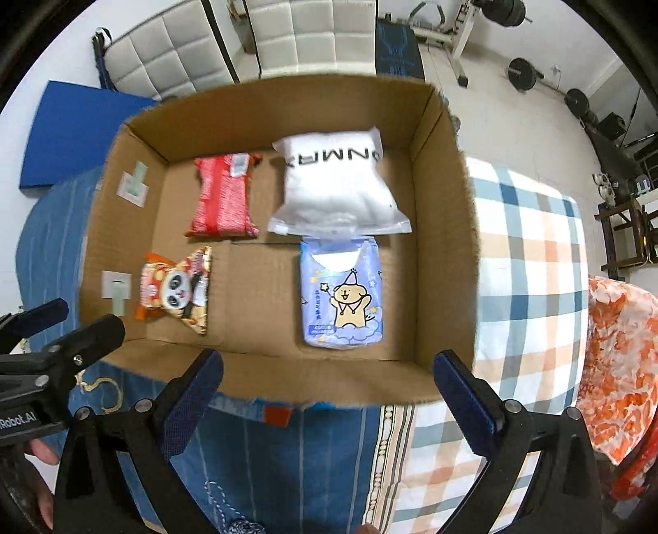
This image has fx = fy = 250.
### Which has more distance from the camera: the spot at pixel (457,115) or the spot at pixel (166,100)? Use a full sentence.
Given the spot at pixel (166,100) and the spot at pixel (457,115), the farther one from the lens is the spot at pixel (457,115).

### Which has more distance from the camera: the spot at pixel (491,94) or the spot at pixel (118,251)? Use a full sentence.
Given the spot at pixel (118,251) and the spot at pixel (491,94), the farther one from the lens is the spot at pixel (491,94).

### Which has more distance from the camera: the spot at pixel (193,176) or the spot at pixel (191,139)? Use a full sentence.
Given the spot at pixel (191,139) and the spot at pixel (193,176), the farther one from the lens is the spot at pixel (193,176).

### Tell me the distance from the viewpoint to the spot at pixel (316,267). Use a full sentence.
Along the camera's viewing axis, the spot at pixel (316,267) is 8.7 inches out.

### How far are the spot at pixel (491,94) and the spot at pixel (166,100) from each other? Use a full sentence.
The vector from the spot at pixel (491,94) to the spot at pixel (166,100) has a length of 70.4 inches.

